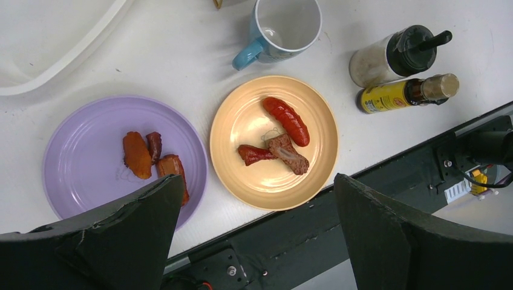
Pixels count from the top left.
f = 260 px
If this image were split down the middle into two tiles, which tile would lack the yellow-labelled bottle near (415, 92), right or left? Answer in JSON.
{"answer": "left"}
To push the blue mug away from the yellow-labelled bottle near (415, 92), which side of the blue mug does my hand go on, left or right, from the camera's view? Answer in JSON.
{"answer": "right"}
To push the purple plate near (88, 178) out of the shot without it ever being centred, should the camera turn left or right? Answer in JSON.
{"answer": "right"}
